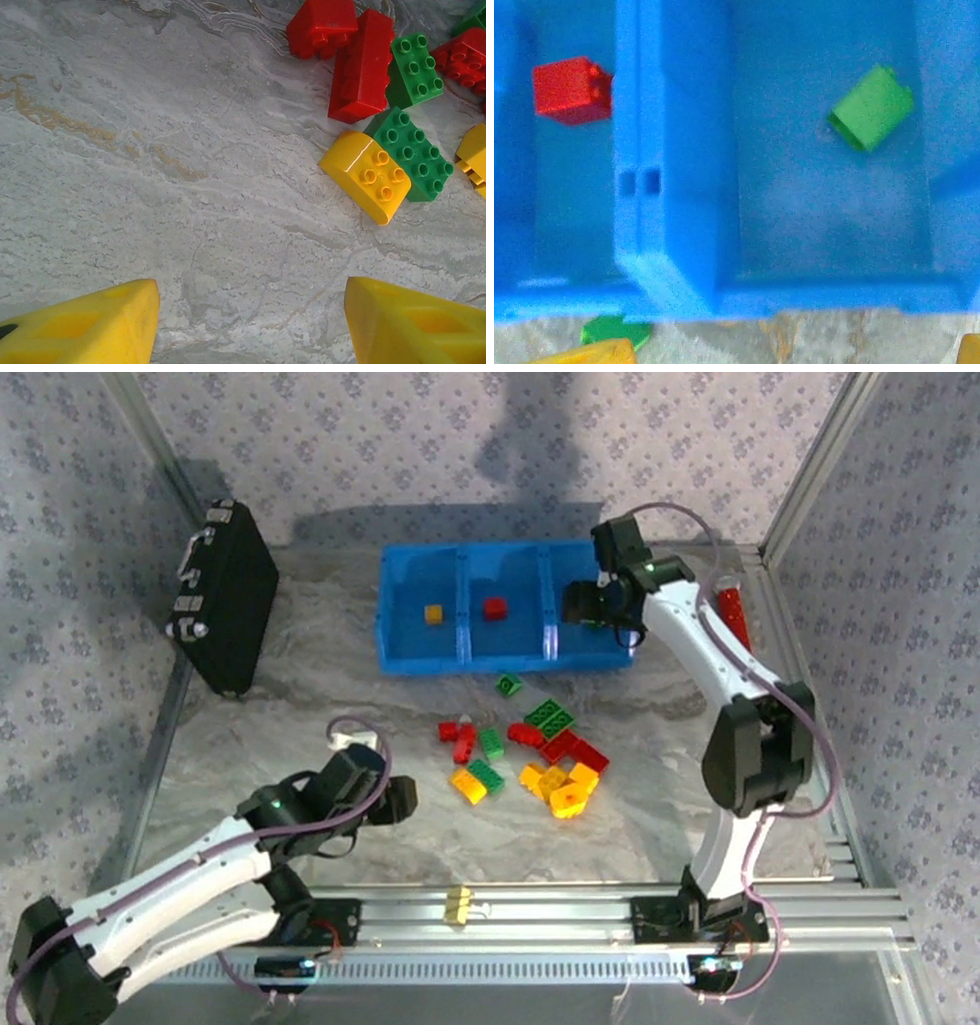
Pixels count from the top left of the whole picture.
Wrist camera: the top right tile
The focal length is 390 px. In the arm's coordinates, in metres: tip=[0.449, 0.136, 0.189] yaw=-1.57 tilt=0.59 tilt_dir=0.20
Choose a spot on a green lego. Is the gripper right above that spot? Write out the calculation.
Green lego: pixel (872, 120)
Going straight down, the gripper lands at: (825, 304)
Error right in the picture ≈ 0.030 m
Error up in the picture ≈ 0.106 m
Picture right, in the arm's axes = (cos(yaw), sin(yaw)) = (cos(-1.57), sin(-1.57)) = (0.001, -1.000)
Picture up, in the arm's axes = (-sin(yaw), cos(yaw)) = (1.000, 0.001)
Move = error right × picture right + error up × picture up = 0.030 × (0.001, -1.000) + 0.106 × (1.000, 0.001) = (0.106, -0.030) m
Goal = tip + move = (0.449, 0.136) + (0.106, -0.030) = (0.555, 0.106) m
Distance to move = √(0.106² + (-0.030)²) = 0.110 m
Lined up (within 0.02 m)? 0.110 ≥ 0.02, so no
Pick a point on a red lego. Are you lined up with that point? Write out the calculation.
Red lego: pixel (570, 91)
Going straight down, the gripper lands at: (825, 304)
Error right in the picture ≈ -0.162 m
Error up in the picture ≈ 0.134 m
Picture right, in the arm's axes = (cos(yaw), sin(yaw)) = (cos(-1.57), sin(-1.57)) = (0.001, -1.000)
Picture up, in the arm's axes = (-sin(yaw), cos(yaw)) = (1.000, 0.001)
Move = error right × picture right + error up × picture up = -0.162 × (0.001, -1.000) + 0.134 × (1.000, 0.001) = (0.134, 0.162) m
Goal = tip + move = (0.449, 0.136) + (0.134, 0.162) = (0.583, 0.298) m
Distance to move = √(0.134² + 0.162²) = 0.210 m
Lined up (within 0.02 m)? 0.210 ≥ 0.02, so no
